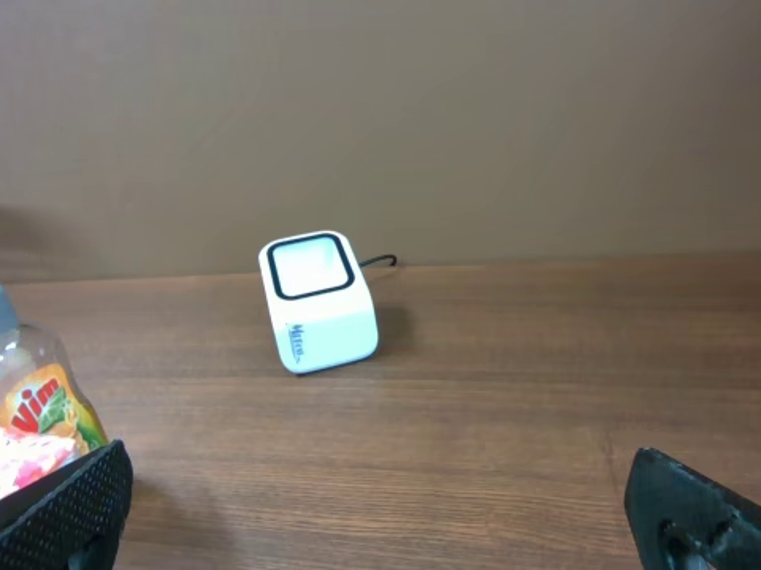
**If a finger tracing straight across the picture must touch the bottle at (15, 390) before the white scanner, does it start from the left or right? Answer in JSON.**
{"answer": "left"}

**If this scene were split into depth-ordered layers for compositing, would the layer for the bottle at (15, 390) sit below the layer for the white scanner? Answer in JSON.**
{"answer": "no"}

**Split the photo with one vertical cut so the white scanner and the bottle at (15, 390) land in different parts: is the bottle at (15, 390) in the right or left part? Answer in JSON.**
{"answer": "left"}

